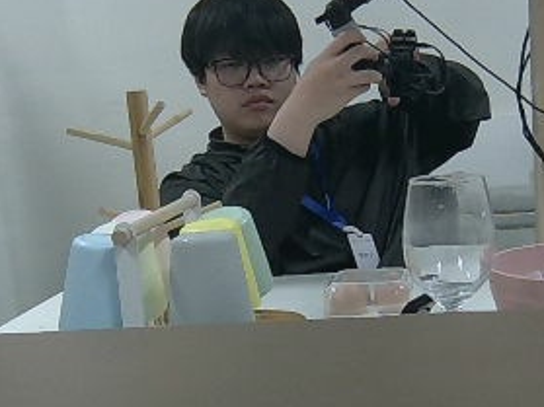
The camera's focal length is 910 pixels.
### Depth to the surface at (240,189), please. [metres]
1.30 metres.

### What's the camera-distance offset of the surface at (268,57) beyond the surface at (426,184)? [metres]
0.83 metres.

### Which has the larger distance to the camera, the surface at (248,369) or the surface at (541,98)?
The surface at (541,98).

